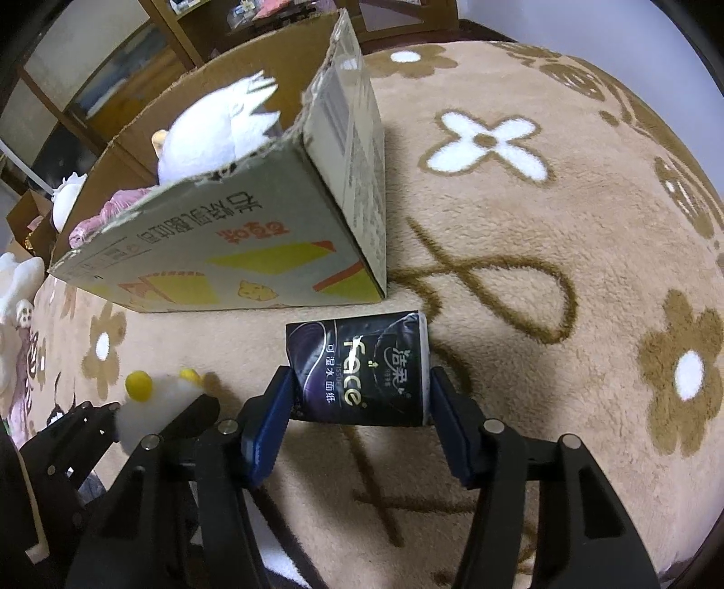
### How far is the open cardboard box at column 254, row 258 from the spot at column 312, row 192, in cm?
4.6

### is the white plush at column 217, row 132 more distant from the lens than the open cardboard box at column 254, row 258
No.

### Between the spot at column 356, row 306 and the spot at column 394, row 175, which is nearer the lens?
spot at column 356, row 306

### How far is the spot at column 560, row 213 from me, looking through this camera, in cm?
13.1

